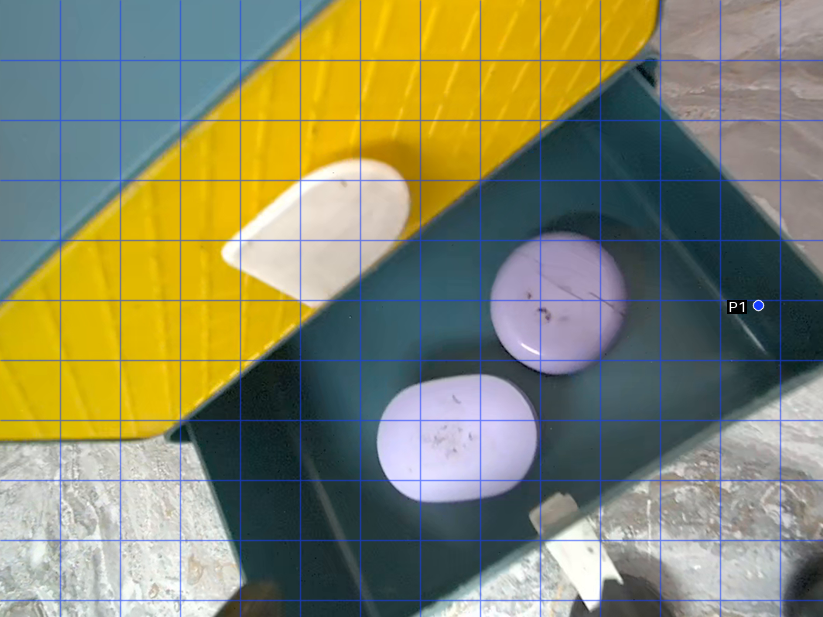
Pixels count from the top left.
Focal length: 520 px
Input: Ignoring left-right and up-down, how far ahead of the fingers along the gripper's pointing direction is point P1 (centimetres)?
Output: Estimated 9.1 centimetres.
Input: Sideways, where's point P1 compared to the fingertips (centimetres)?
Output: Close to 10.2 centimetres to the right.
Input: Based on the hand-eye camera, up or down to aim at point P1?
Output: Up from the camera's view.
